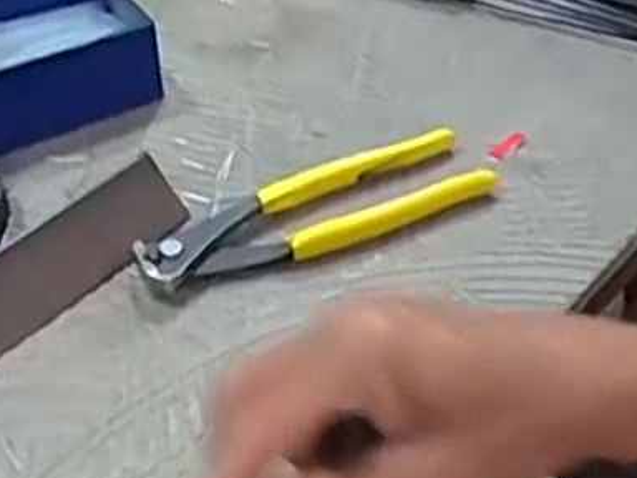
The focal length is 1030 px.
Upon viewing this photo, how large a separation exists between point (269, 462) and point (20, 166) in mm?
284

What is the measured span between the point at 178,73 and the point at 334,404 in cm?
33.7

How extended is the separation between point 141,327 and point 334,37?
9.82 inches

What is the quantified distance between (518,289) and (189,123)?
0.20 metres

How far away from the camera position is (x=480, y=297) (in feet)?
1.44

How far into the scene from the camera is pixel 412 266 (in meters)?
0.45

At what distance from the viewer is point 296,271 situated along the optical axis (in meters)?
0.45

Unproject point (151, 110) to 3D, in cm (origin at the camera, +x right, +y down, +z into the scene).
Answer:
(-8.7, -6.7, 53.7)

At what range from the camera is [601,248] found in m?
0.45

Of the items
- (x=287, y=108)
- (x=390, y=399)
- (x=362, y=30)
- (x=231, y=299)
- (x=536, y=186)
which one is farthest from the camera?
(x=362, y=30)

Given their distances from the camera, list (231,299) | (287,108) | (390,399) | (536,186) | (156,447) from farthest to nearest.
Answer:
(287,108), (536,186), (231,299), (156,447), (390,399)

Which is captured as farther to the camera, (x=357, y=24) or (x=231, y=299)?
(x=357, y=24)

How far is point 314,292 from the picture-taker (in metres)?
0.44

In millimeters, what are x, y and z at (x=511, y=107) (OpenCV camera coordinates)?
(102, -70, 536)

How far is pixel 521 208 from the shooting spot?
1.562 ft

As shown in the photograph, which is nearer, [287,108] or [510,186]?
[510,186]

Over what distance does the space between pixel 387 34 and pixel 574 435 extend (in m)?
0.37

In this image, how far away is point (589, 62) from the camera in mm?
567

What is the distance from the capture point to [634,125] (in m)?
0.52

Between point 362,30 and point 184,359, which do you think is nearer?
point 184,359

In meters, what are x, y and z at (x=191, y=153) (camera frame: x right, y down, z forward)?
(-0.063, -0.043, 0.515)

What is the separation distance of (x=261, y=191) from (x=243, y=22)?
171 mm

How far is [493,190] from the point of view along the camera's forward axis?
1.583 ft
